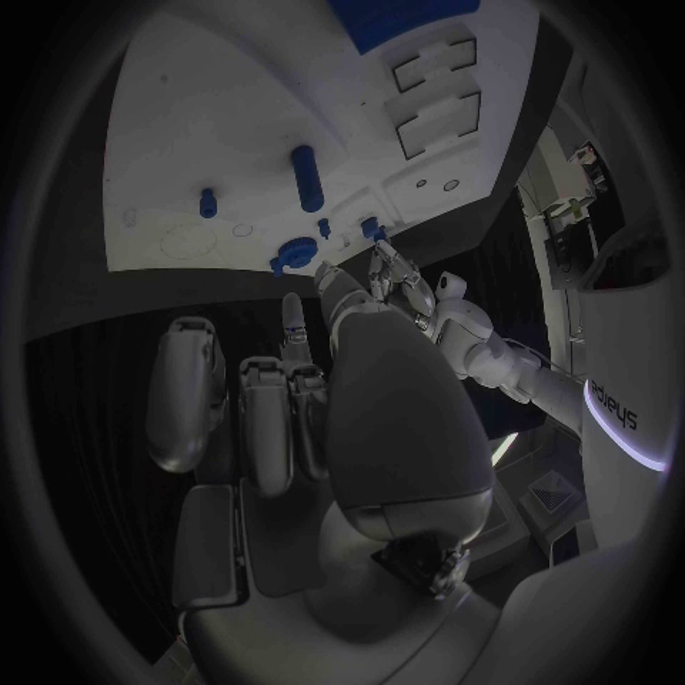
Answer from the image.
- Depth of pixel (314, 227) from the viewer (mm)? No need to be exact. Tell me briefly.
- In camera coordinates, pixel (314, 227) has a depth of 248 mm.
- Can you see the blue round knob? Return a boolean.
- True
